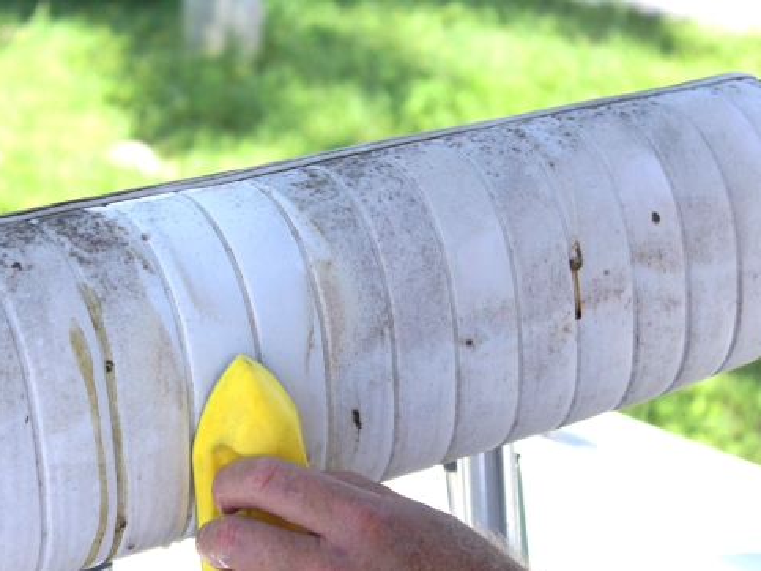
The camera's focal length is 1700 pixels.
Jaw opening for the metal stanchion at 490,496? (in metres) 0.057
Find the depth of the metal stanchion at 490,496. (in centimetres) 132.6
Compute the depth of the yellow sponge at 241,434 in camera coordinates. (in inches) 37.4
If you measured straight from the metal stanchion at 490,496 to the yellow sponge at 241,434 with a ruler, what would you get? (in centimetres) 41.5
